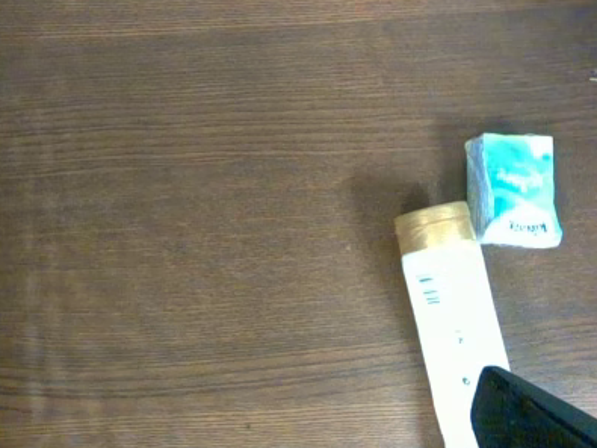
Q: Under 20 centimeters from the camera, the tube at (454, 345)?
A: no
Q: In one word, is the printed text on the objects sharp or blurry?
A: Blurry
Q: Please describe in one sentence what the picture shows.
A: A white tube-like container with a gold-coloured cap lies beside a small teal and white packet on a dark wooden surface, with a black object protruding into the lower right corner.
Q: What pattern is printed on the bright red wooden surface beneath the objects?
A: The surface is brown, with wood grain.
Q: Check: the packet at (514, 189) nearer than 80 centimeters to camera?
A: yes
